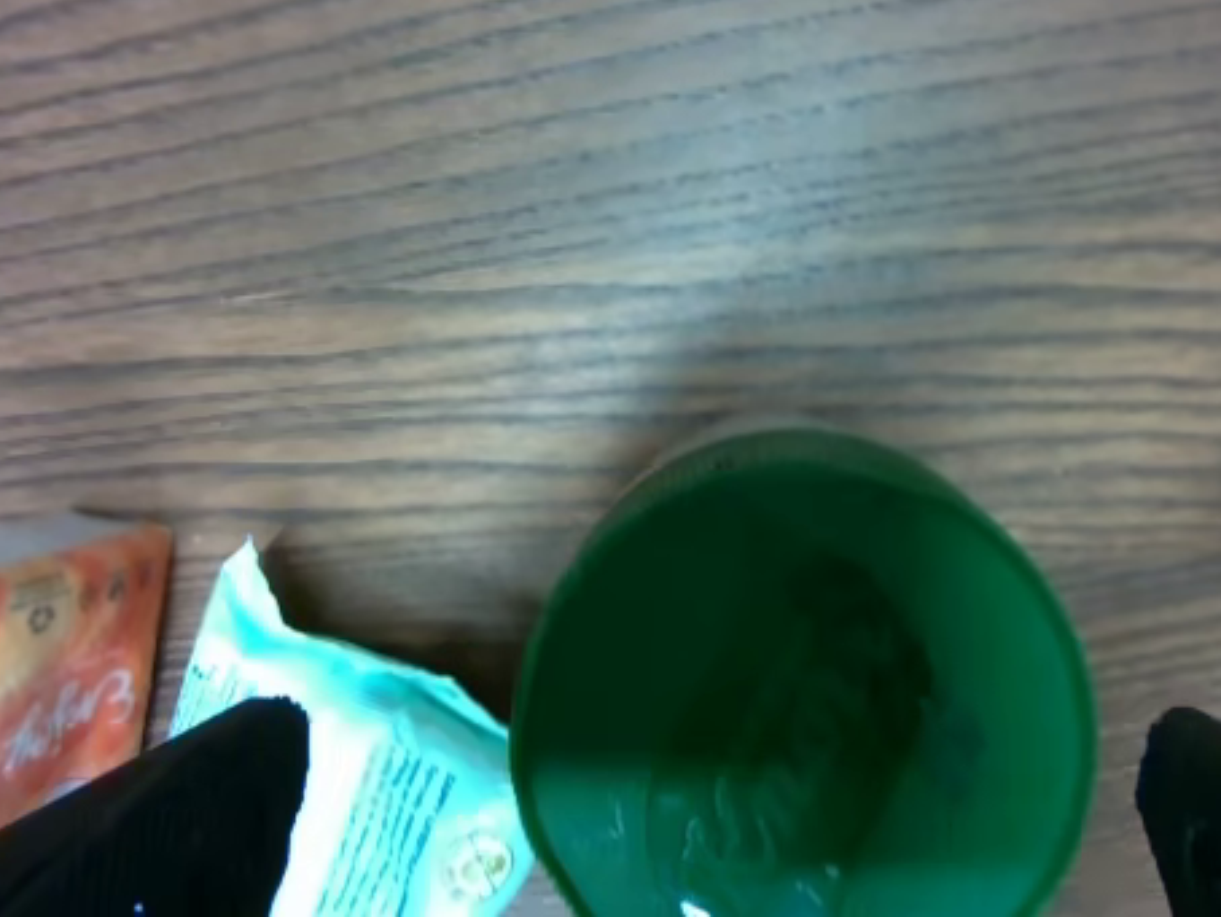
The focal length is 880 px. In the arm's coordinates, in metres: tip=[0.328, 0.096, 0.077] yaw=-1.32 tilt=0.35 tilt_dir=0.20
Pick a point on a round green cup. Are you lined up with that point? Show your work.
Round green cup: at (797, 676)
Spot straight below the gripper: (727, 749)
Error right in the picture ~ 0.007 m
Error up in the picture ~ 0.008 m
Picture right, in the arm's axes = (cos(yaw), sin(yaw)) = (cos(-1.32), sin(-1.32)) = (0.248, -0.969)
Picture up, in the arm's axes = (-sin(yaw), cos(yaw)) = (0.969, 0.248)
Move = error right * picture right + error up * picture up = 0.007 * (0.248, -0.969) + 0.008 * (0.969, 0.248) = (0.009, -0.005) m
Goal = tip + move = (0.328, 0.096) + (0.009, -0.005) = (0.337, 0.091) m
Distance to move = sqrt(0.009**2 + (-0.005)**2) = 0.010 m
Lined up (within 0.02 m)? 0.010 < 0.02, so yes
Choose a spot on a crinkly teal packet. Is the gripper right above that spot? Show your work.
Crinkly teal packet: at (348, 767)
Spot straight below the gripper: (727, 749)
Error right in the picture ~ -0.068 m
Error up in the picture ~ -0.032 m
Picture right, in the arm's axes = (cos(yaw), sin(yaw)) = (cos(-1.32), sin(-1.32)) = (0.248, -0.969)
Picture up, in the arm's axes = (-sin(yaw), cos(yaw)) = (0.969, 0.248)
Move = error right * picture right + error up * picture up = -0.068 * (0.248, -0.969) + (-0.032) * (0.969, 0.248) = (-0.048, 0.058) m
Goal = tip + move = (0.328, 0.096) + (-0.048, 0.058) = (0.280, 0.154) m
Distance to move = sqrt((-0.048)**2 + 0.058**2) = 0.075 m
Lined up (within 0.02 m)? 0.075 >= 0.02, so no
